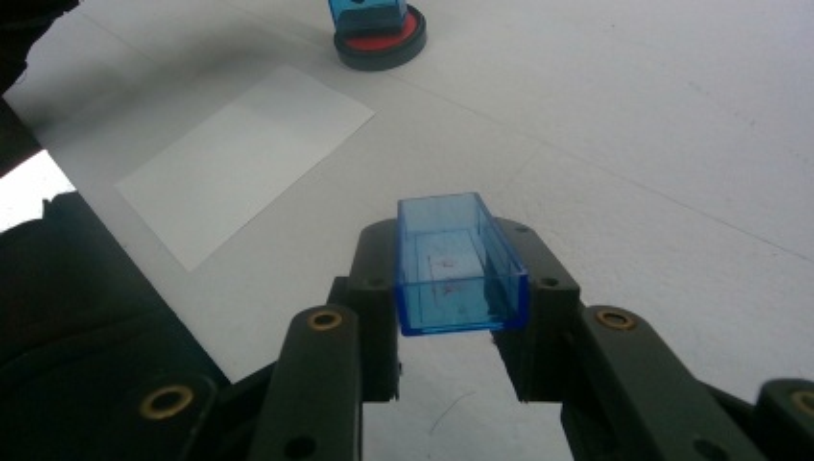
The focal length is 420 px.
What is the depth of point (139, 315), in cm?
21.7
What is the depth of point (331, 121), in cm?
27.4
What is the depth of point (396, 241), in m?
0.100
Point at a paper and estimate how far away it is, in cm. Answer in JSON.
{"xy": [227, 168], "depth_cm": 26.7}
